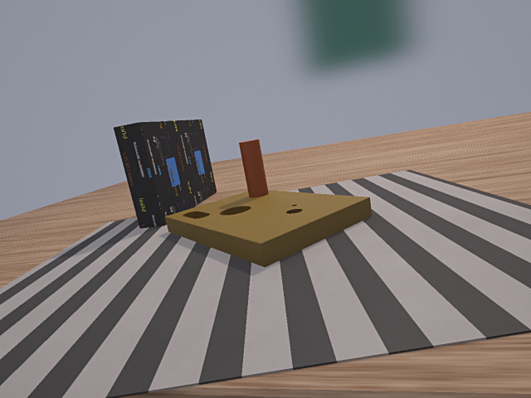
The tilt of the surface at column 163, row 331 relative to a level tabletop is 0°.
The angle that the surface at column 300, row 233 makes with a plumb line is 0°.
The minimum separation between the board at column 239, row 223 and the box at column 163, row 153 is 35 mm.
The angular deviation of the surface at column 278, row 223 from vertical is 90°.
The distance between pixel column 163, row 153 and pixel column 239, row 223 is 203 mm.
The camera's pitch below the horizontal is 12°.
